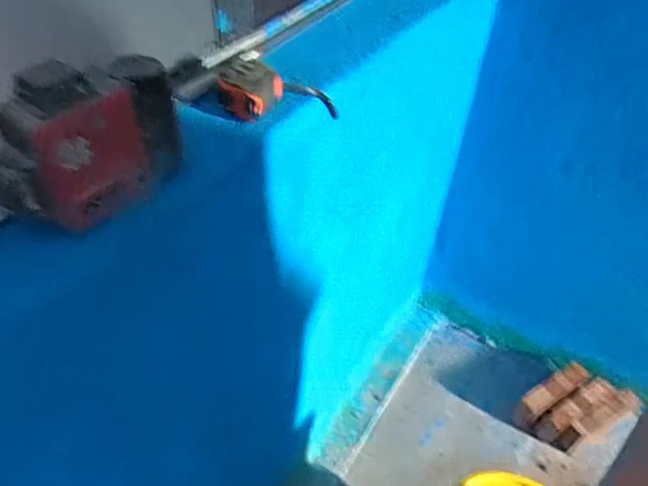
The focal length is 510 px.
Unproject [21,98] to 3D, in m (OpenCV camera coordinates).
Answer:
(-0.213, -0.102, 0.352)

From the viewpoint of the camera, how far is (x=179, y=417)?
121.2 cm

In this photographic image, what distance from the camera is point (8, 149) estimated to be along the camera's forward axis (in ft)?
1.190

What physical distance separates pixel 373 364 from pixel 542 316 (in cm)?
58.3

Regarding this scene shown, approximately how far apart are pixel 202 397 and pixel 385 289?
1.855 feet

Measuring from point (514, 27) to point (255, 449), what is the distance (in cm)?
113.0

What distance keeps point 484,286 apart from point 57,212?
1402 mm

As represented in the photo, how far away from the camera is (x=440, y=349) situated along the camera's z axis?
5.163 ft

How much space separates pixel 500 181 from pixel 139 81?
123.9 cm

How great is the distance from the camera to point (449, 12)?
875mm

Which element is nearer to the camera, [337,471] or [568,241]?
[337,471]

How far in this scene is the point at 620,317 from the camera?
1.640 metres

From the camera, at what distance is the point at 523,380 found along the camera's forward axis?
58.97 inches

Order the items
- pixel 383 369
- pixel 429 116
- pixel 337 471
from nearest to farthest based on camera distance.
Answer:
pixel 429 116, pixel 337 471, pixel 383 369

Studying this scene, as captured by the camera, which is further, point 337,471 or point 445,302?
point 445,302

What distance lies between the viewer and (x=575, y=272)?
1.633 m

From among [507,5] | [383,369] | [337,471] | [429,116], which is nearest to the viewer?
[507,5]

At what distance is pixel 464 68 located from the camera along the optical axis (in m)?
1.074

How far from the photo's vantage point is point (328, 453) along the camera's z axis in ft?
4.277

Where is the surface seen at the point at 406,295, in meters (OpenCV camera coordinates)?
(0.242, 0.155, 1.498)

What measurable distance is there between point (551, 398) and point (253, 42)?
1.178m

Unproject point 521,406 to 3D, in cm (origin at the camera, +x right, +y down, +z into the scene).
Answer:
(55.1, 45.8, 144.0)

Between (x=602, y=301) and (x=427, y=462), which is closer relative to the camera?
(x=427, y=462)
